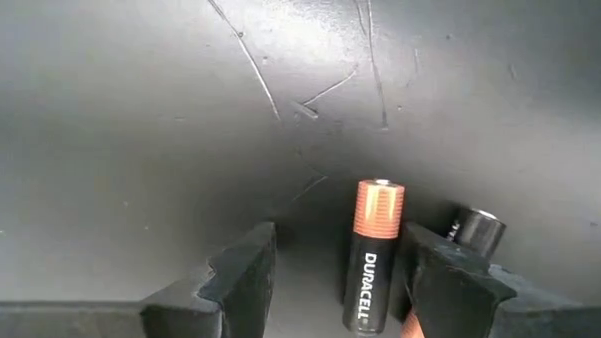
What lateral and vertical jog brings the TCP onto the line toward the black-and-copper battery at (374, 214) (cm)? No need to be exact.
1 cm right / 1 cm up

